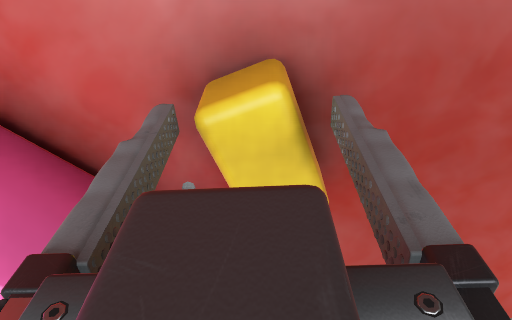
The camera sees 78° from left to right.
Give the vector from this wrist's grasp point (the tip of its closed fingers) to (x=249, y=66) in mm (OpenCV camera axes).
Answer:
(-2, -28, 11)

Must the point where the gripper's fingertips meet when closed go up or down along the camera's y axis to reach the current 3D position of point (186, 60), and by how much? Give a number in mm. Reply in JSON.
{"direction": "up", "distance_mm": 34}

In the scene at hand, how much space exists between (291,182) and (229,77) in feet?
0.220

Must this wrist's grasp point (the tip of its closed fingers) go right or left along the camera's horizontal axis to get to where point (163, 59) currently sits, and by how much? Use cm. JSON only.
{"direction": "left", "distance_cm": 5.2}

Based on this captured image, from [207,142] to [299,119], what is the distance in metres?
0.047

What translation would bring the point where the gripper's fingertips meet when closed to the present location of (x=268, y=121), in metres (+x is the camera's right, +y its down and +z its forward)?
(0.007, 0.006, -0.017)

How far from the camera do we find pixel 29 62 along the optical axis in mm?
186

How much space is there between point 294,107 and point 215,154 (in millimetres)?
46

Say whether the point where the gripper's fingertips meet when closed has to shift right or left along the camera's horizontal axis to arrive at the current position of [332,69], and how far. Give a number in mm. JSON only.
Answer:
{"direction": "right", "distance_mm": 46}

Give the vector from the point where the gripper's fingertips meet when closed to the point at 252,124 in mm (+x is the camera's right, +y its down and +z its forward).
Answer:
(0, 7, -16)

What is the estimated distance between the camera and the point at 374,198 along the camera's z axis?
10.3 centimetres

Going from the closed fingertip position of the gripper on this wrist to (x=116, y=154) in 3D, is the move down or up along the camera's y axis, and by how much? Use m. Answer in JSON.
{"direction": "down", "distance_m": 0.022}

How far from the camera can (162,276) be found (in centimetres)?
3.8

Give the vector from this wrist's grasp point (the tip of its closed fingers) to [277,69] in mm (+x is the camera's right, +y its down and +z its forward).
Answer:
(12, -22, -5)

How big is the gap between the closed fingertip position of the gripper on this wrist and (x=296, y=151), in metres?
0.030

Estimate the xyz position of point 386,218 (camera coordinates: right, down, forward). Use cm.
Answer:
(3.8, 1.7, 9.2)

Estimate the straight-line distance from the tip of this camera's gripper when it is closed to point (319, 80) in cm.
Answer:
5.2

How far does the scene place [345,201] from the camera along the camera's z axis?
0.243m

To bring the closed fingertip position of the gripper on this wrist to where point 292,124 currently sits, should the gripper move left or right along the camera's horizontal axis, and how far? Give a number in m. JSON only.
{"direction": "right", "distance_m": 0.019}

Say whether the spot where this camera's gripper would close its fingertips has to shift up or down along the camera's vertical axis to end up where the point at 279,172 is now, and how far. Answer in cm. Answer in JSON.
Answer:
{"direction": "down", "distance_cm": 3.1}
